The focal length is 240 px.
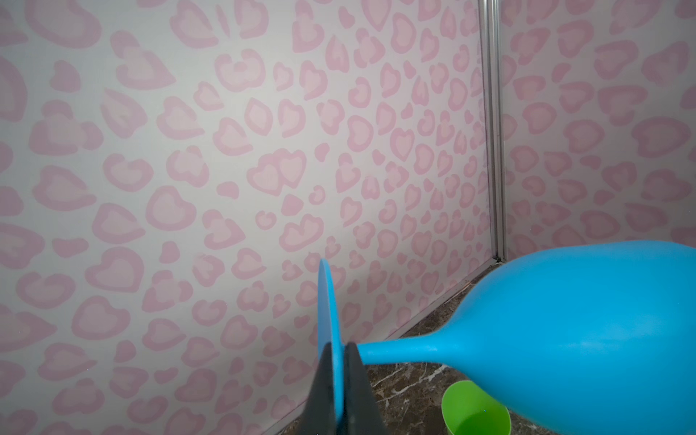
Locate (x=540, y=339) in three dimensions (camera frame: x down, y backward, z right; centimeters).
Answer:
(4.2, -8.9, 7.4)

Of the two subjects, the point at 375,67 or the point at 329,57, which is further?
the point at 375,67

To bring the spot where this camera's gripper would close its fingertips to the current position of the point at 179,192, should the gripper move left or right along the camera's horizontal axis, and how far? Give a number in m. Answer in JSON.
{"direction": "left", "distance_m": 0.271}

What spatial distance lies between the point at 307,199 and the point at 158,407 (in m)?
0.47

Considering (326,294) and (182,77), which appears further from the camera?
(182,77)

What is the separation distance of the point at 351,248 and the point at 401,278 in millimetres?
188

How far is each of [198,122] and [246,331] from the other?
15.27 inches

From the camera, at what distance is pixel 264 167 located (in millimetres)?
466

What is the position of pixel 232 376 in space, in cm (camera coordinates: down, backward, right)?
(31.5, -51.2, -22.5)

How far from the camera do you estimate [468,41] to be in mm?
606

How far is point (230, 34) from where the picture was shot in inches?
15.78

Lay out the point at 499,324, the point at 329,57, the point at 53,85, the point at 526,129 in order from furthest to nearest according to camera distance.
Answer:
the point at 526,129 > the point at 329,57 > the point at 53,85 > the point at 499,324

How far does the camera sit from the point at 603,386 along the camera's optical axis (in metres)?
0.08

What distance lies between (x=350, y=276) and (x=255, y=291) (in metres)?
0.22

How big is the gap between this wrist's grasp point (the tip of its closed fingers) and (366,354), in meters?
0.01

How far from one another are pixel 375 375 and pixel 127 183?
2.041 ft

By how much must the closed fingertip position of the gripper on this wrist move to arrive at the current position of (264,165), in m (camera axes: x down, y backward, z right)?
(-0.143, -0.370, -0.144)

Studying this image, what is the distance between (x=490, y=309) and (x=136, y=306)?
52.2 centimetres

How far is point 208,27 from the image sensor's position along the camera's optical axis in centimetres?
38.7

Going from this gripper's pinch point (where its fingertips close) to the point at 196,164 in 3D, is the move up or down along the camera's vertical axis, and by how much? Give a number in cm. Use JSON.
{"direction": "up", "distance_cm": 13.5}

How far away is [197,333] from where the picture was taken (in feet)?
1.52

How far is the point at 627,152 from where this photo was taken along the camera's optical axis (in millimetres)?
500

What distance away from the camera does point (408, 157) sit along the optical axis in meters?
0.61

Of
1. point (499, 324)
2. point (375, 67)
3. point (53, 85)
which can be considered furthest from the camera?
point (375, 67)

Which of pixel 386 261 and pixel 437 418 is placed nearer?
pixel 437 418

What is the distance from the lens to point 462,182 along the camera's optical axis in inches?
27.84

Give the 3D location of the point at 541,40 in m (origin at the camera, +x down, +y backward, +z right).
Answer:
(-0.371, -0.543, 0.450)
